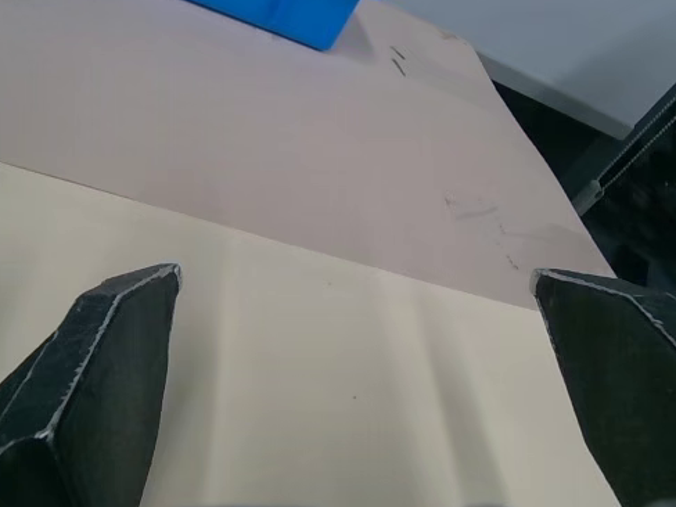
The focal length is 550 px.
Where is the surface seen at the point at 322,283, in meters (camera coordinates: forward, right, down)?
(0.187, -0.005, 0.010)

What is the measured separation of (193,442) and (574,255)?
25.9 cm

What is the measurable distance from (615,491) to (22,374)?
8.1 cm

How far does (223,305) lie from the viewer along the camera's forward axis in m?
0.158

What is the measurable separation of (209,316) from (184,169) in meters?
0.069

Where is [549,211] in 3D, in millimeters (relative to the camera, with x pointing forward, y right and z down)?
(348, 133, -27)

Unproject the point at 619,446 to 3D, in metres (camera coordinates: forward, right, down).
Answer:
(0.081, 0.040, 0.027)

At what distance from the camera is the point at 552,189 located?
383mm

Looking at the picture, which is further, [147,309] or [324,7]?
[324,7]

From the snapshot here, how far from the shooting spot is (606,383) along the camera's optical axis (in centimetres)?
8.3

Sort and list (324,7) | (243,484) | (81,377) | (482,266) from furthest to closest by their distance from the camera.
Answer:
(324,7) → (482,266) → (243,484) → (81,377)

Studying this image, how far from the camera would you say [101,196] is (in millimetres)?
168

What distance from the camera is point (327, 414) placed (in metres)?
0.146

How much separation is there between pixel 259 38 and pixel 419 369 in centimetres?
23.5

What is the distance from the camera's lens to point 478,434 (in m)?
0.167

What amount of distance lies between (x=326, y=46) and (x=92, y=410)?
326mm

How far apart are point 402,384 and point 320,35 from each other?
250 mm

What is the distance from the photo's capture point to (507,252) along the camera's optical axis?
0.275m

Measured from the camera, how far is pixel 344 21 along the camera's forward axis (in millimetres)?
338

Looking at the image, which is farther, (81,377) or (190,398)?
(190,398)

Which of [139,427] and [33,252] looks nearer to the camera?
[139,427]

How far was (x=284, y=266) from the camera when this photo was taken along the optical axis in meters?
0.184

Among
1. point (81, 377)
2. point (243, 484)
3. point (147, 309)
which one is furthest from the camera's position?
point (243, 484)
